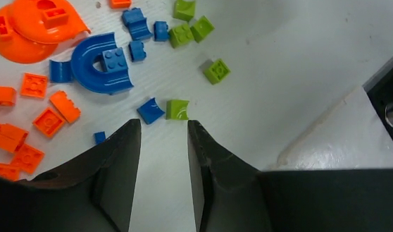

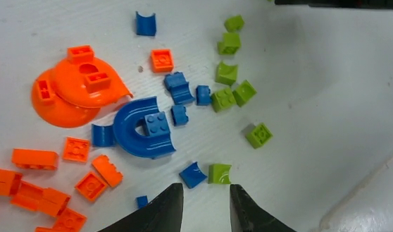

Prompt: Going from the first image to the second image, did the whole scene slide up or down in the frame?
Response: Down

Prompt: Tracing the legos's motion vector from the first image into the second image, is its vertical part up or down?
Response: Down

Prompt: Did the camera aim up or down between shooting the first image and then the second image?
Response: Up

